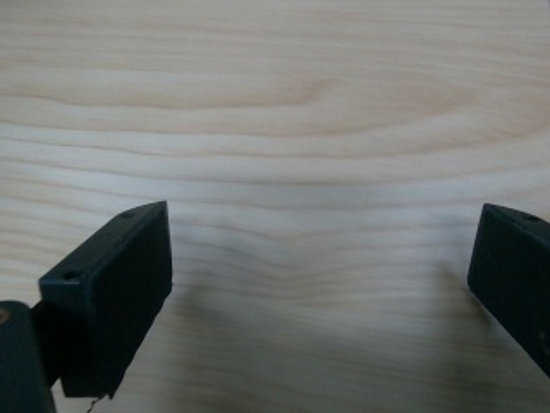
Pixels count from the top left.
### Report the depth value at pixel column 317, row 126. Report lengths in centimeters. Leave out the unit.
13.2

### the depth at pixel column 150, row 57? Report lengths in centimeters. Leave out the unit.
15.5

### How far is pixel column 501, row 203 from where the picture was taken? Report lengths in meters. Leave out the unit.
0.114

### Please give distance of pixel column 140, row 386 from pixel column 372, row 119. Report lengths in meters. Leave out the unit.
0.110

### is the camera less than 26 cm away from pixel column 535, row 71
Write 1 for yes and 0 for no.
1

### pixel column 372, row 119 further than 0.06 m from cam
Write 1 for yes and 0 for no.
1

